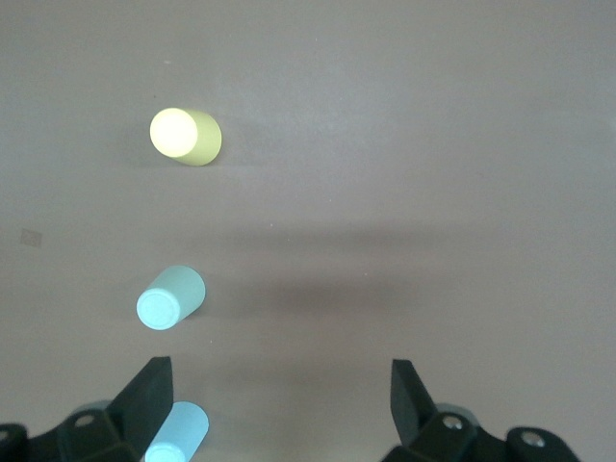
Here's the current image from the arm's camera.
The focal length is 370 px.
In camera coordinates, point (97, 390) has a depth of 22.7 inches.
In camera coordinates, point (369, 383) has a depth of 22.5 inches.
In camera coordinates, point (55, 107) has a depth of 20.0 inches.
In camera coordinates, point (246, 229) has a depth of 21.1 inches.
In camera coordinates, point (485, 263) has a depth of 21.3 inches.
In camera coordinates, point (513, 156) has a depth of 20.3 inches.
